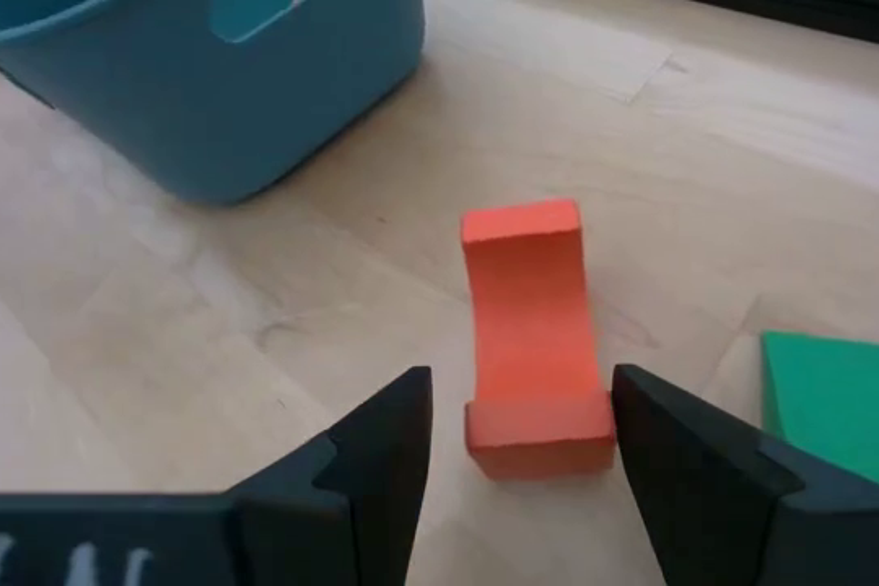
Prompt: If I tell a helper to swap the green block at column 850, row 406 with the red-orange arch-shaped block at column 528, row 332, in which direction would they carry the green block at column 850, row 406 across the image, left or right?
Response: Left.

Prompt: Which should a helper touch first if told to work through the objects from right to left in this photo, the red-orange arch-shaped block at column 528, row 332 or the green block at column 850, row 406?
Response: The green block.

